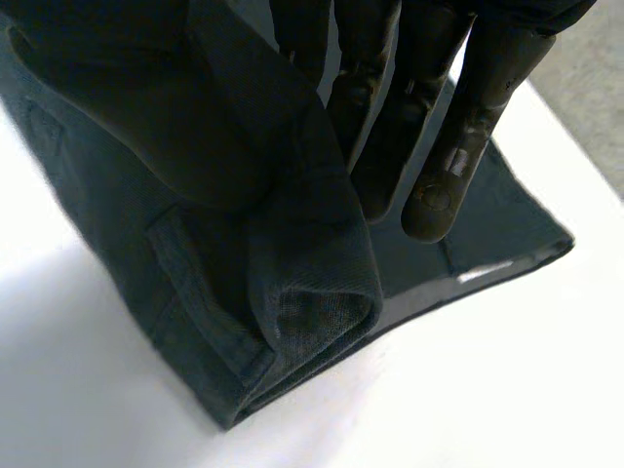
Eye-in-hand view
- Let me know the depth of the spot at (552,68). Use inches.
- Looks like 22.7 inches.
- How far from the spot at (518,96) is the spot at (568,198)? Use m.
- About 0.173 metres apart.
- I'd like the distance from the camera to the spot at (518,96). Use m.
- Somewhere near 0.553 metres.
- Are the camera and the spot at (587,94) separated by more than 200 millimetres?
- yes
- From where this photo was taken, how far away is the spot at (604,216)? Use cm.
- Its depth is about 50.2 centimetres.
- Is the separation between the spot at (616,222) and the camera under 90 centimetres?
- yes
